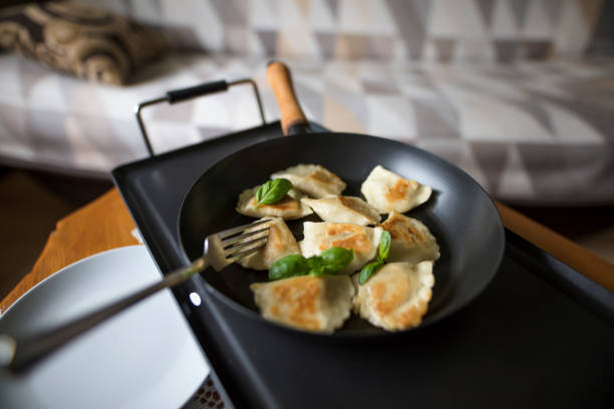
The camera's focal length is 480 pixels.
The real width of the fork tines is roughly 0.024 m.
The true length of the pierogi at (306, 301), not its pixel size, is 0.074 m.
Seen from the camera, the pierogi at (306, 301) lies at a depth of 0.364 m.
